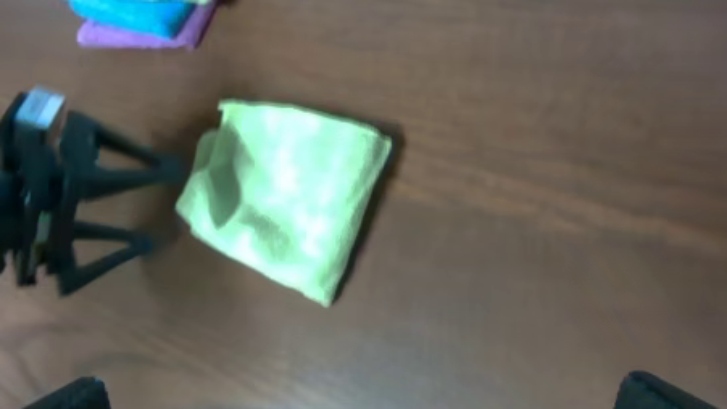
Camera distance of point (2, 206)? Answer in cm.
Roughly 31.7 centimeters.

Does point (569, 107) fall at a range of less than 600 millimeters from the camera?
yep

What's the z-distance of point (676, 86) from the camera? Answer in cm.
Around 38.2 centimeters.

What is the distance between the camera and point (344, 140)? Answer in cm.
Close to 39.7 centimeters.

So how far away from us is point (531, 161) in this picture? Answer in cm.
Estimated at 39.2 centimeters.

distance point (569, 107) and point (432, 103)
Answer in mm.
Looks like 106 millimeters.

